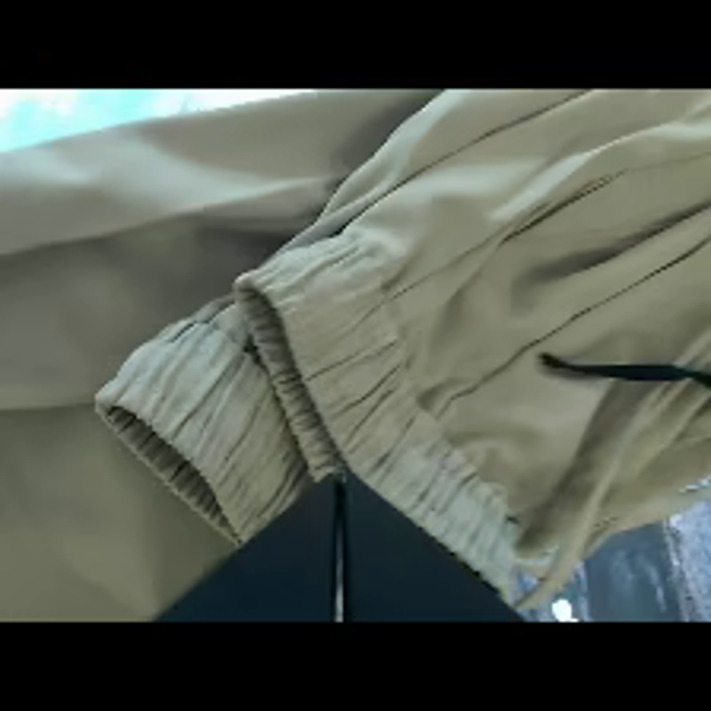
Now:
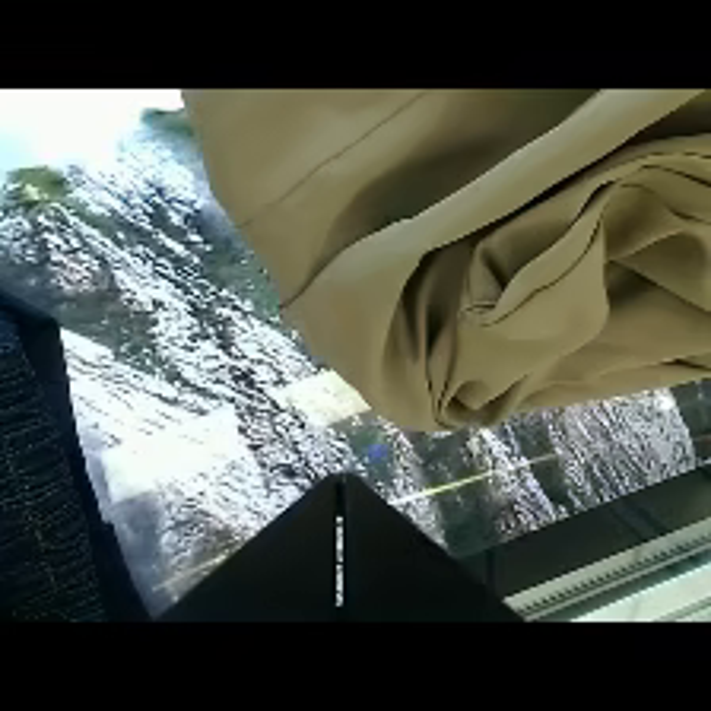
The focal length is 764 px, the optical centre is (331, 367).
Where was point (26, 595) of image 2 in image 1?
out of view
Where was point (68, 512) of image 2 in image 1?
out of view
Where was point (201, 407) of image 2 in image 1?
out of view
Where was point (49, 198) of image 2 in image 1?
out of view
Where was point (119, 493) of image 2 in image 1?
out of view
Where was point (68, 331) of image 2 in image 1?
out of view
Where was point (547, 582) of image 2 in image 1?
out of view
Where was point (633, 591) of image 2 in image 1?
out of view
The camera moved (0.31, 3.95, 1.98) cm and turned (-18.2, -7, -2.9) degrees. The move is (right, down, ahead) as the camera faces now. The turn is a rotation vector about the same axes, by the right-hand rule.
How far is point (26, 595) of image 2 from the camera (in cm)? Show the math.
Same point in image 1: out of view, so can't triangulate
Depth ≈ 31.9 cm
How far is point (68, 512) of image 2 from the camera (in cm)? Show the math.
Same point in image 1: out of view, so can't triangulate
Depth ≈ 31.7 cm
